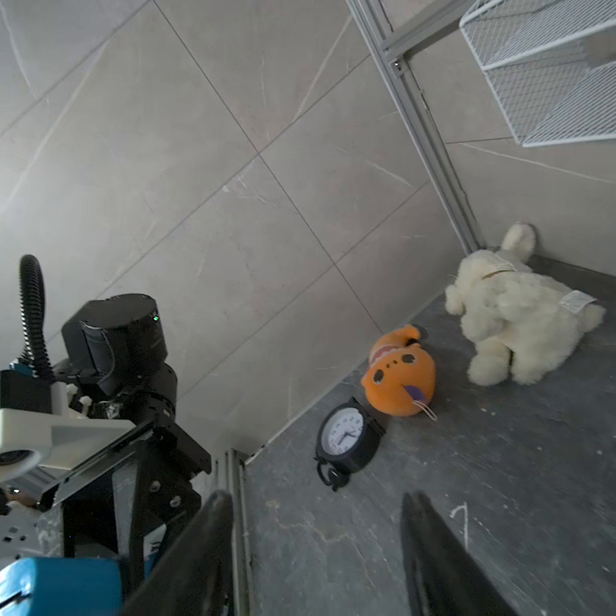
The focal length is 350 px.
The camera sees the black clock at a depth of 57.2 centimeters.
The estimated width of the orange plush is 10.4 centimeters.
